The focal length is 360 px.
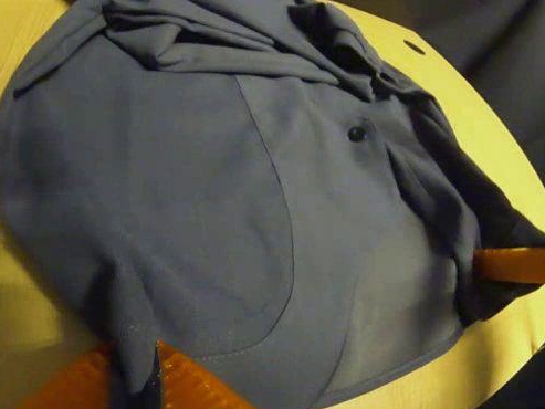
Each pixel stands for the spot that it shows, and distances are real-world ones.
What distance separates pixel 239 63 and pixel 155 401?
29.3 cm

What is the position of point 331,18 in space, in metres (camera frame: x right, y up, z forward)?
(0.087, 0.231, 0.353)

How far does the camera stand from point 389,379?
0.19 metres

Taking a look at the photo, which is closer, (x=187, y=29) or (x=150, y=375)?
(x=150, y=375)

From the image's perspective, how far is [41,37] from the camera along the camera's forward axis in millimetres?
216

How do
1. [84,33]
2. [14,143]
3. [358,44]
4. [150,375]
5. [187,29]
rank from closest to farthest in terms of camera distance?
[150,375]
[14,143]
[84,33]
[187,29]
[358,44]

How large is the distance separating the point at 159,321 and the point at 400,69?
537mm

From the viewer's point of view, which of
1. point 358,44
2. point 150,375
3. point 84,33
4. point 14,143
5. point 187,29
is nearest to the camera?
point 150,375

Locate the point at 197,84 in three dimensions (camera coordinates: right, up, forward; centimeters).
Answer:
(-5.5, 10.9, 26.5)

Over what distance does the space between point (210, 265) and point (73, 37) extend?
23.8 cm

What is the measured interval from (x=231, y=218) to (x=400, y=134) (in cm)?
21.4

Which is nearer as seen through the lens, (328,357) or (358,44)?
(328,357)

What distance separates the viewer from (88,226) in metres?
0.16

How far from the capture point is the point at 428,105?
0.34m

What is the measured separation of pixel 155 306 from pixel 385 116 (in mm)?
293

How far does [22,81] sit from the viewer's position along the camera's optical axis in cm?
19.0

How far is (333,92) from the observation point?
0.33 meters

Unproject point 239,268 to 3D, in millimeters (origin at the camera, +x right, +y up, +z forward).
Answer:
(-17, -38, 187)

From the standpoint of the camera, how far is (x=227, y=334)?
161 millimetres

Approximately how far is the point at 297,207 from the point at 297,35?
0.24 meters

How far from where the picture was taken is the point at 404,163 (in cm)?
29.2

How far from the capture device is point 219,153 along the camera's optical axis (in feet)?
0.76

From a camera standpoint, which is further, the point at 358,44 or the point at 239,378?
the point at 358,44
